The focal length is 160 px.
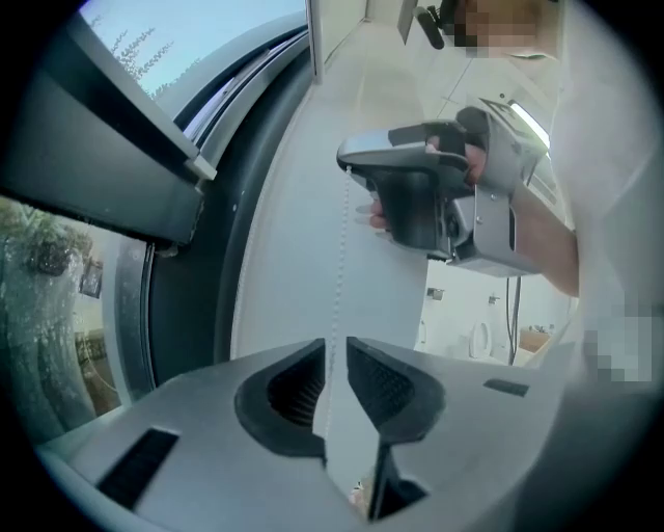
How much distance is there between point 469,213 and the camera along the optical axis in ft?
0.279

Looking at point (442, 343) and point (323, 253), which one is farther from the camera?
point (442, 343)

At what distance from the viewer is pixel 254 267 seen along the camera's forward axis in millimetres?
178

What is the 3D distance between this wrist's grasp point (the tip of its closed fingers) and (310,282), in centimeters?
8.4

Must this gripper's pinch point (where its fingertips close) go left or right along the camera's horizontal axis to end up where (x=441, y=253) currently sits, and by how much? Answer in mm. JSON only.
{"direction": "right", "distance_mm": 92}

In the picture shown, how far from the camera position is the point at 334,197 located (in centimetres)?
18.7

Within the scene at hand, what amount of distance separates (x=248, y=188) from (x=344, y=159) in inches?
4.42

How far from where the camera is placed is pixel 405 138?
0.089m

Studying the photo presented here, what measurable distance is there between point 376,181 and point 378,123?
0.549ft

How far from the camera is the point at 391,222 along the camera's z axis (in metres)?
0.140

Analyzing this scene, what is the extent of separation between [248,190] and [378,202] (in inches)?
5.66

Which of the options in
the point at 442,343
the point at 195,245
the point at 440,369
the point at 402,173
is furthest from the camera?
the point at 442,343

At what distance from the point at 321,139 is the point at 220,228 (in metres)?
0.185

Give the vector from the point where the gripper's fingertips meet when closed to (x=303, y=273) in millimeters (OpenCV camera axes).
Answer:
(-43, -43, 69)

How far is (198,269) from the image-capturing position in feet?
0.466

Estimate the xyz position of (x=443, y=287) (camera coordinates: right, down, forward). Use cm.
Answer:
(133.7, 27.7, 168.0)

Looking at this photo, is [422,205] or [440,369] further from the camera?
[422,205]

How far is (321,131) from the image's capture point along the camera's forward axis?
0.196m

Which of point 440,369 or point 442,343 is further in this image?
point 442,343

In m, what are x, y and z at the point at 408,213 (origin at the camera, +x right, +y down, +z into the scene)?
(0.068, -0.047, 0.132)

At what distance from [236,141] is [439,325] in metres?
2.210

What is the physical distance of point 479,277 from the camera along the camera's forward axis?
1.678 metres

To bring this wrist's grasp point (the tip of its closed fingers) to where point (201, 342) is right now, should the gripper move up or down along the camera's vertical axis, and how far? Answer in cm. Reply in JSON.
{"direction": "down", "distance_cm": 3.6}

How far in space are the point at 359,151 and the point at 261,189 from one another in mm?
134

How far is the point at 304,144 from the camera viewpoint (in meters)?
0.194

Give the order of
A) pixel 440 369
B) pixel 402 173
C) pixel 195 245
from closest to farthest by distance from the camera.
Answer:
1. pixel 440 369
2. pixel 402 173
3. pixel 195 245

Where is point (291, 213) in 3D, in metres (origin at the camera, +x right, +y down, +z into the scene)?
(-0.053, -0.063, 0.185)
